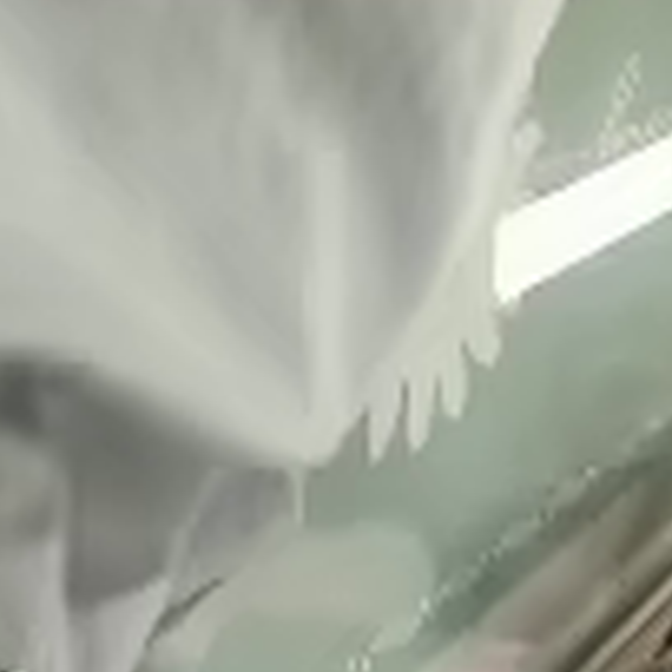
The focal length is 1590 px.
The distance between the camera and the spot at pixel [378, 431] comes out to 396 mm.
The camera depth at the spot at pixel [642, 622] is 571 mm.
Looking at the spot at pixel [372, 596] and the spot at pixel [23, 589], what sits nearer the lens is the spot at pixel [23, 589].
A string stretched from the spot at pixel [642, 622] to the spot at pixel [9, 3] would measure 377 mm.
